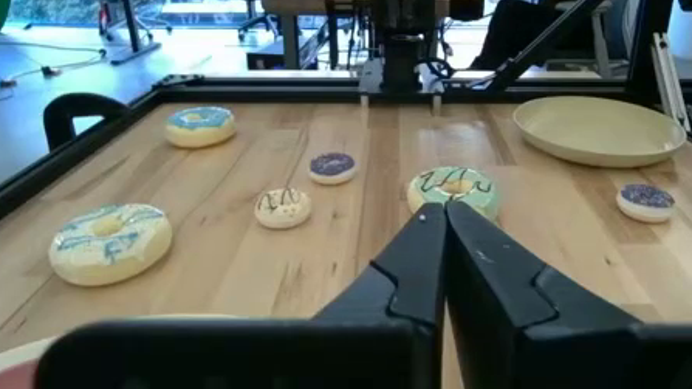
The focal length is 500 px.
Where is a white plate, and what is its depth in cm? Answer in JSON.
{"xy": [599, 132], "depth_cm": 62.6}
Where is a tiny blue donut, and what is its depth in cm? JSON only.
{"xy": [200, 126], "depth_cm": 60.4}
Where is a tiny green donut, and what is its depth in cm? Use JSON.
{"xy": [448, 183], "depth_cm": 46.0}
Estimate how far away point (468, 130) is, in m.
0.66
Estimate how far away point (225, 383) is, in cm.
3.6
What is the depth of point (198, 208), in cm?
46.9
